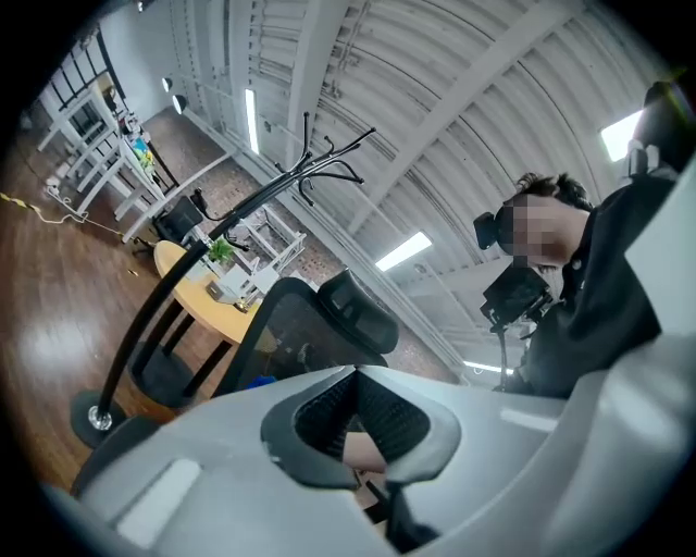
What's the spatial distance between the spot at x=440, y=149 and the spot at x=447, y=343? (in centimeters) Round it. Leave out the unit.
363
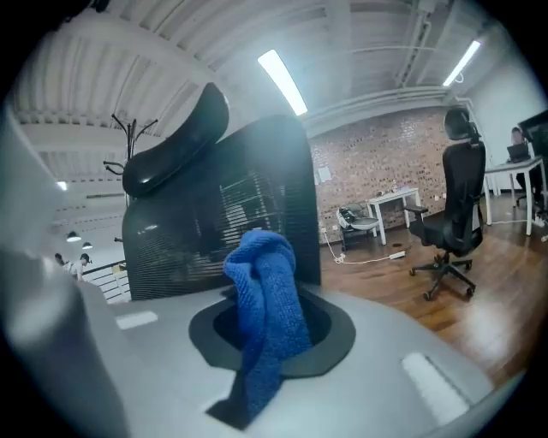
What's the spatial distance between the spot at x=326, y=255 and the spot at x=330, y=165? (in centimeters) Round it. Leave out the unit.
176
